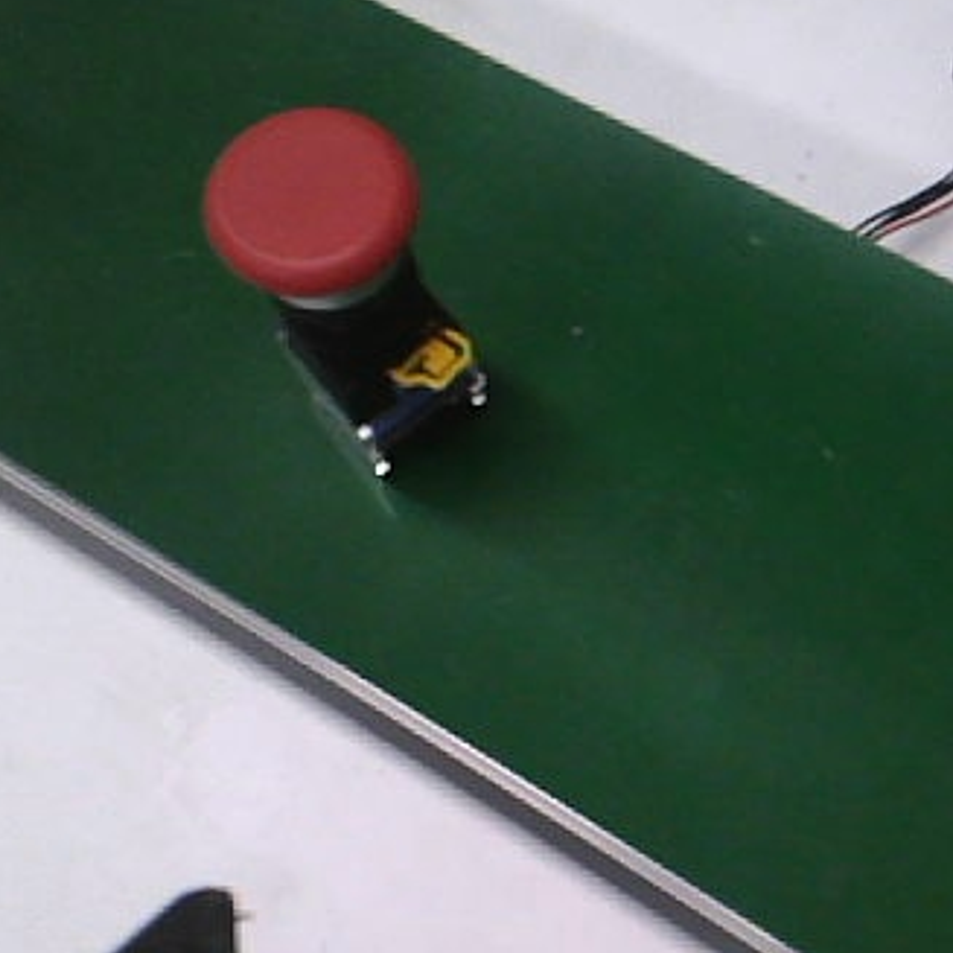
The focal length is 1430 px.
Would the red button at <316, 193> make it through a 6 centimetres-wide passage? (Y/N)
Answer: Y
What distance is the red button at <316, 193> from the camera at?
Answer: Its depth is about 23.7 centimetres.
